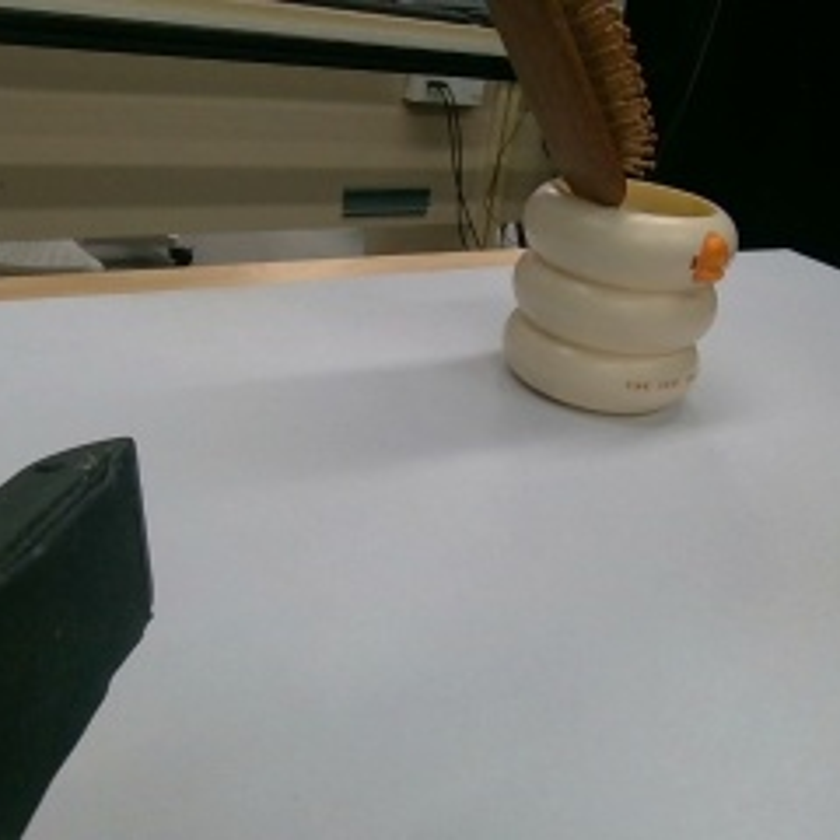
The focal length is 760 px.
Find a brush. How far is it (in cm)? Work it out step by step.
Pixel: (586, 85)
Endpoints: (534, 111), (637, 67)
Size in the image = √((637 - 534)² + (111 - 67)²) = 112 px
Actual size ≈ 4.6 cm
Distance = focal length × actual size / size in the image = 760 × 4.6 / 112 = 31.2 cm
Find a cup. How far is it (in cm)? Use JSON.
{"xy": [614, 295], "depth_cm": 34.7}
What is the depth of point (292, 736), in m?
0.197
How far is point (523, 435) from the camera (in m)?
0.352
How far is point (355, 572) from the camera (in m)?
0.257
